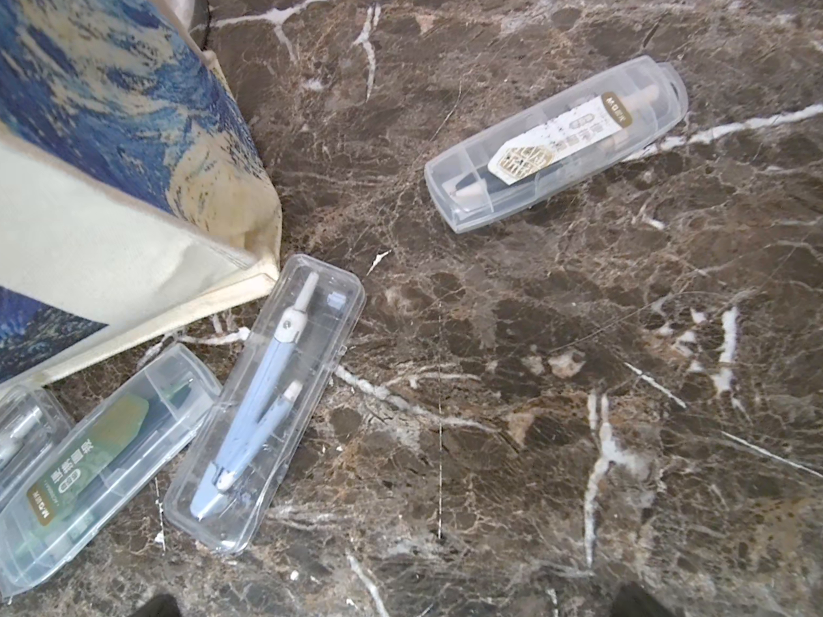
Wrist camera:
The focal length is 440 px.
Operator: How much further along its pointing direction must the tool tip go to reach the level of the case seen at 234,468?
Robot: around 10.5 centimeters
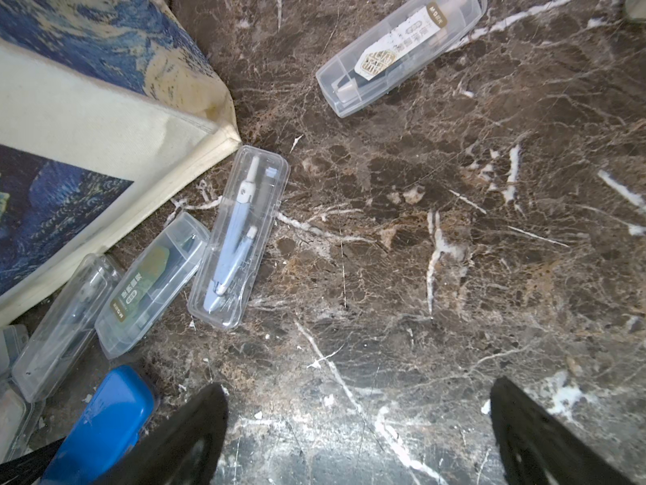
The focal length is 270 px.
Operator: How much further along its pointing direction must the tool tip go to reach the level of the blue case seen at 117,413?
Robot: around 7.6 centimeters
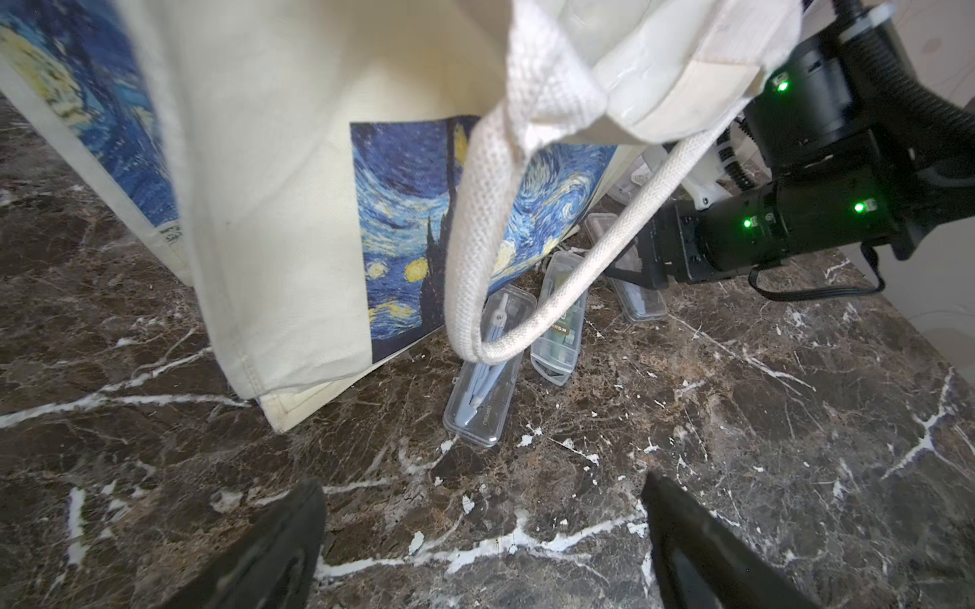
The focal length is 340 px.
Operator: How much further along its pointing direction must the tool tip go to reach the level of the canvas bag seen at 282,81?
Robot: around 3.8 centimeters
